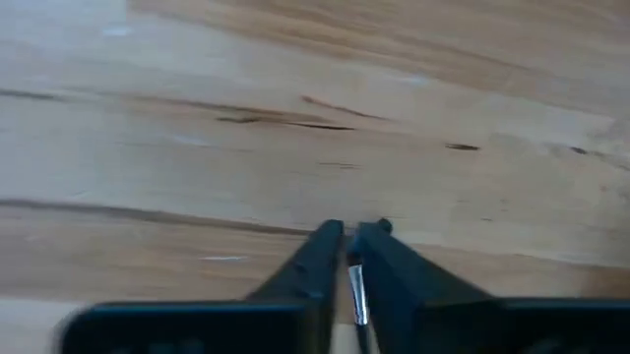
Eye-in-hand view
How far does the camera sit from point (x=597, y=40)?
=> 82mm
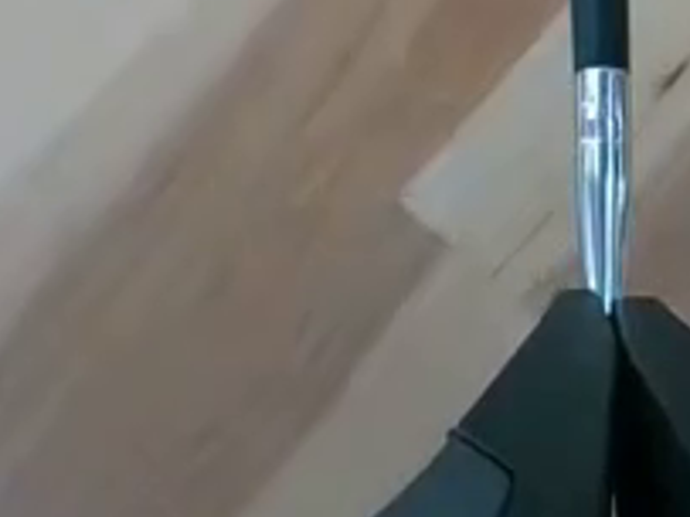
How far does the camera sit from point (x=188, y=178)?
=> 162mm
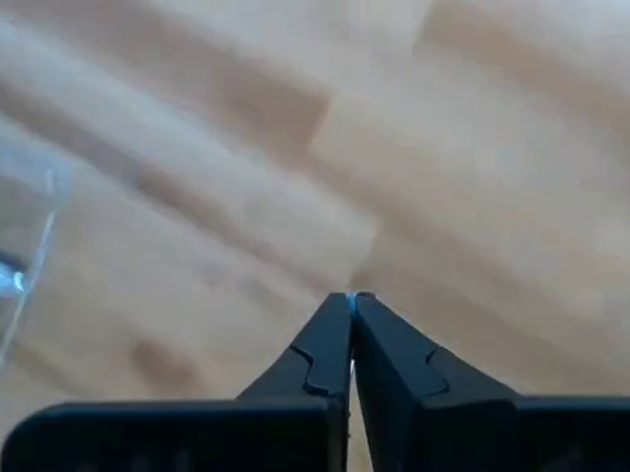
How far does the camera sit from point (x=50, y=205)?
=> 199mm
